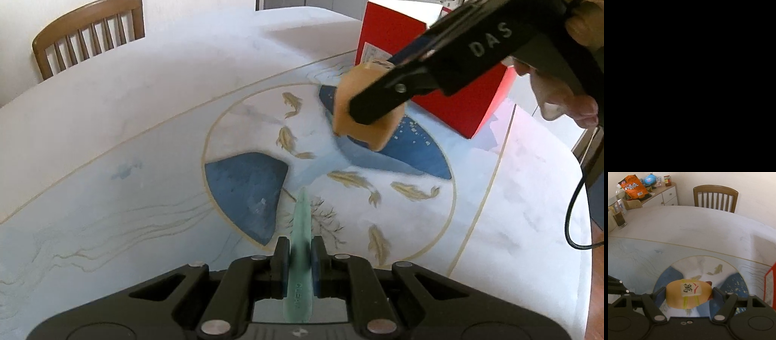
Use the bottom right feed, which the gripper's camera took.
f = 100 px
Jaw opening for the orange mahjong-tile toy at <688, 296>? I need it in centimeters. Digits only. 4.0
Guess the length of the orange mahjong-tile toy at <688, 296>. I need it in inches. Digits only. 2.4
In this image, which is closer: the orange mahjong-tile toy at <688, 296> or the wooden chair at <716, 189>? orange mahjong-tile toy
